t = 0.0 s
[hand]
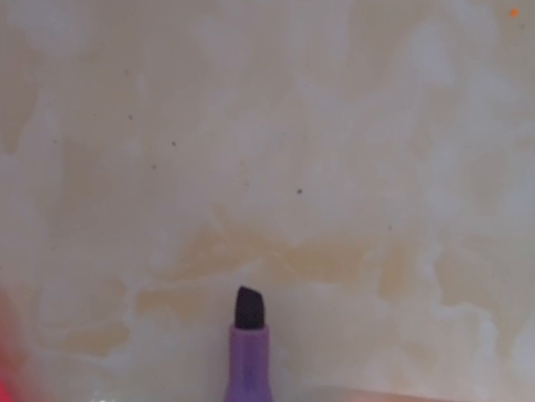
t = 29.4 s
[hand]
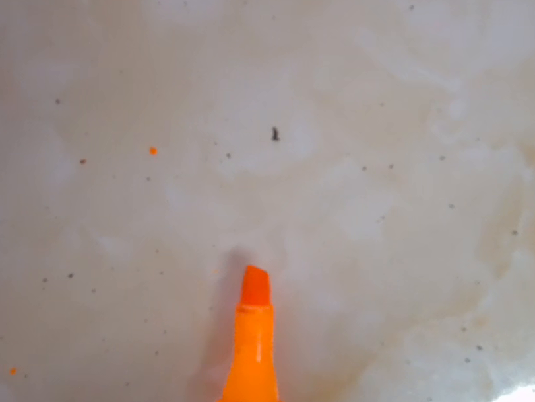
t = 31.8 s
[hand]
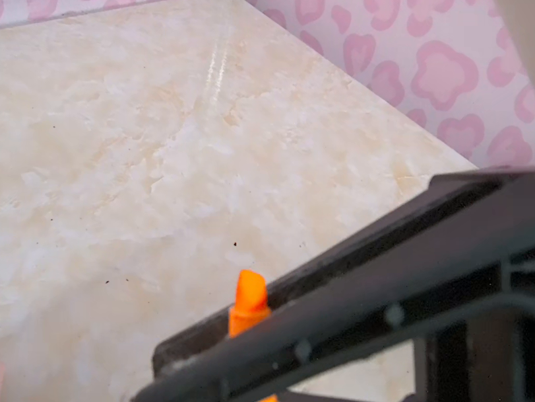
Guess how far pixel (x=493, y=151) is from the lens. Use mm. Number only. 641
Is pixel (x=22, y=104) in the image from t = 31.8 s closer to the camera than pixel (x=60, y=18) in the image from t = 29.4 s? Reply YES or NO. NO
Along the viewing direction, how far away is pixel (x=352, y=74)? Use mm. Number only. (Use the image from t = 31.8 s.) 734
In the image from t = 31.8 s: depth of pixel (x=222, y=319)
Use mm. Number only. 93
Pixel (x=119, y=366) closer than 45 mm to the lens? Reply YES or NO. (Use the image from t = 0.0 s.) NO
